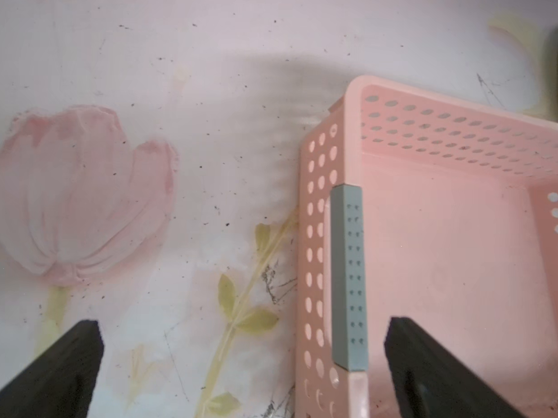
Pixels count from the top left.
(1) Depth reading at the perforated pink basket at (490, 203)?
(1) 11.5 inches
(2) 7.1 inches
Solution: (1)
(2) Horizontal alignment with the perforated pink basket at (490, 203) requires moving which way, left or right?
(1) right
(2) left
Solution: (1)
